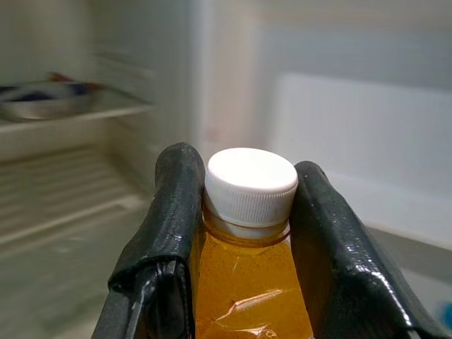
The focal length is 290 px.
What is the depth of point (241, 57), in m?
0.293
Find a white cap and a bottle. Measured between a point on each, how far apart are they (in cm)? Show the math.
White cap: at (251, 183), depth ≈ 7.6 cm
Bottle: at (248, 293), depth ≈ 9.1 cm
Offset across the image ≈ 3.6 cm
Depth offset = 9.1 - 7.6 = 1.5 cm
Distance = √(offset across the image² + depth offset²) = √(3.6² + 1.5²) = 3.9 cm
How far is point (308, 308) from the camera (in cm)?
7.8
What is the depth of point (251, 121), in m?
0.333
